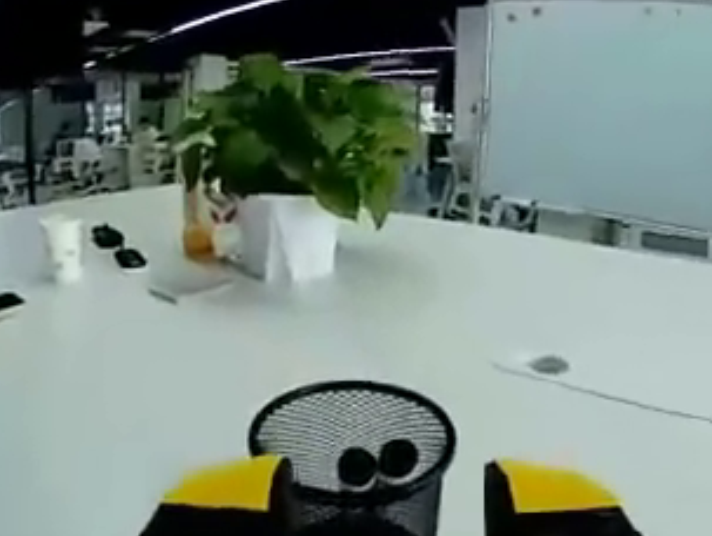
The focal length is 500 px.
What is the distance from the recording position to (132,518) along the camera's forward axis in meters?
0.258

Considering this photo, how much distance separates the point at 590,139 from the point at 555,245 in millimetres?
411

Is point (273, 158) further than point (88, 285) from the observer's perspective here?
No

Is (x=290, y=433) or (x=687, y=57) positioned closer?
(x=290, y=433)

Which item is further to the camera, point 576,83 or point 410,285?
point 576,83

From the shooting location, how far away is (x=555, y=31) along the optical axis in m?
1.127

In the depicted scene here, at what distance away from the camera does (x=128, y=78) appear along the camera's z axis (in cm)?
489.8

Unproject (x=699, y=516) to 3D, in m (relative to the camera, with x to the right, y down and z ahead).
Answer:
(0.220, 0.166, 0.235)

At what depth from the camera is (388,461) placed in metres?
0.164

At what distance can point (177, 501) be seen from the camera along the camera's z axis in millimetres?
79

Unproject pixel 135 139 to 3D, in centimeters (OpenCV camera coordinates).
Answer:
(-248.0, -140.5, 501.8)

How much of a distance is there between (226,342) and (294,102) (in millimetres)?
310

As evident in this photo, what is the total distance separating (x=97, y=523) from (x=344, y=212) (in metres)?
0.479

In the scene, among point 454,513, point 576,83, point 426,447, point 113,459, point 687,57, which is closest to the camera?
point 426,447

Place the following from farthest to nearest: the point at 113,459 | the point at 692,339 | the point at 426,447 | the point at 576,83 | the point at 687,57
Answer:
the point at 576,83 → the point at 687,57 → the point at 692,339 → the point at 113,459 → the point at 426,447

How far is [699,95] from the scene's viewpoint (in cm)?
92.0

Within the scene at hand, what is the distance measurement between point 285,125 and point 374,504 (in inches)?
20.52

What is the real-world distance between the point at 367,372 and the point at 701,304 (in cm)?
50.4

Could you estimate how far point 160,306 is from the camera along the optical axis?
0.607m

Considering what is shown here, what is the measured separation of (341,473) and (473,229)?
95.5 cm

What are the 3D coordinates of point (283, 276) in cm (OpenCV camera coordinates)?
(-10.4, 1.2, 70.8)

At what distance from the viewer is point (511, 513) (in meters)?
0.087

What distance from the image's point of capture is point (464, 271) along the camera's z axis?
30.24 inches
